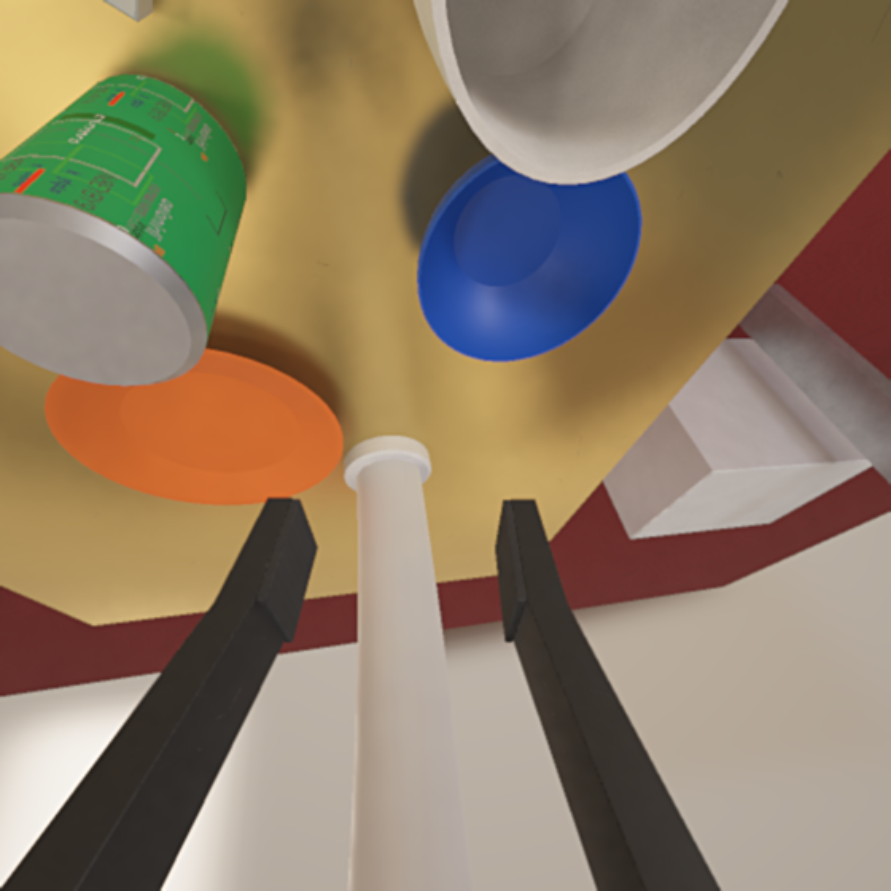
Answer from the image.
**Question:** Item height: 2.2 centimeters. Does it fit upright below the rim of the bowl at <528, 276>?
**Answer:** Yes

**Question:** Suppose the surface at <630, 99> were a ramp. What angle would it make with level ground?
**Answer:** 89 degrees

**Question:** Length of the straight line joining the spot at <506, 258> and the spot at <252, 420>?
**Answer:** 24.0 centimeters

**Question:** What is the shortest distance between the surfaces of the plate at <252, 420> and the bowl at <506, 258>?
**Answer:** 11.3 centimeters

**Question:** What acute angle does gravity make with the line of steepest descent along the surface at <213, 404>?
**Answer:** 90 degrees

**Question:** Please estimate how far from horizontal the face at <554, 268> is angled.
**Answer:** 44 degrees

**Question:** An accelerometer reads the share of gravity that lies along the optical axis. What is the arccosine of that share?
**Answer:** 55 degrees

